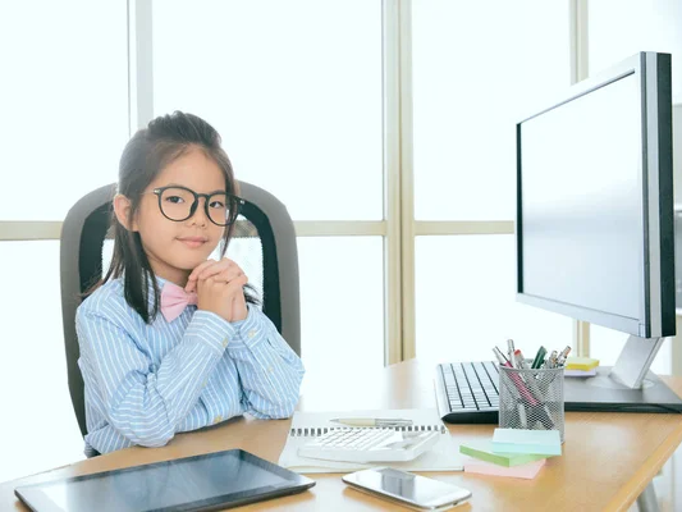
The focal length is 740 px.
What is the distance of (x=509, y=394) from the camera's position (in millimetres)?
981

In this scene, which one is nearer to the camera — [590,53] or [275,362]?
[275,362]

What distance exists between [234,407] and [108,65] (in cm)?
108

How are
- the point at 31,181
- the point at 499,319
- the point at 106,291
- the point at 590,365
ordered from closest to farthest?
the point at 106,291
the point at 590,365
the point at 31,181
the point at 499,319

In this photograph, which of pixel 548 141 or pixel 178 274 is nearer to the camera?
pixel 178 274

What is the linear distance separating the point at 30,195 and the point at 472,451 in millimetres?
1277

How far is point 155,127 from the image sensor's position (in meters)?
1.19

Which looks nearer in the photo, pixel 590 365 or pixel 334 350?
pixel 590 365

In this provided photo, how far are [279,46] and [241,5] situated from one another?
166 mm

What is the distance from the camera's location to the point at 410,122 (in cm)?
241

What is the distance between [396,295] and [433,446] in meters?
1.51

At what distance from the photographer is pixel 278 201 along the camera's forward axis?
140 centimetres

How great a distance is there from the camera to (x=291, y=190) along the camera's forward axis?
2232mm

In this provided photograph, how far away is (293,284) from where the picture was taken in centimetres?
140

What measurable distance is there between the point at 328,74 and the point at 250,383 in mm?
1394

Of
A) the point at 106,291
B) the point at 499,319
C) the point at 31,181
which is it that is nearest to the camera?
the point at 106,291

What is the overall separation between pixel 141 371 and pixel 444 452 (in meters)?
0.43

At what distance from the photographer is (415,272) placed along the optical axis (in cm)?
249

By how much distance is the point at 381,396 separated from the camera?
4.23 ft

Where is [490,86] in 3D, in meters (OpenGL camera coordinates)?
(0.55, 0.62, -2.71)

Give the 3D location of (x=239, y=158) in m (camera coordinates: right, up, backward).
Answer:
(-0.29, 0.28, -2.10)

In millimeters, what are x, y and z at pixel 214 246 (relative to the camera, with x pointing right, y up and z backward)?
(-195, 15, -1146)

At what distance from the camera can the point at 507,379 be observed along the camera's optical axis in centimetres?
98
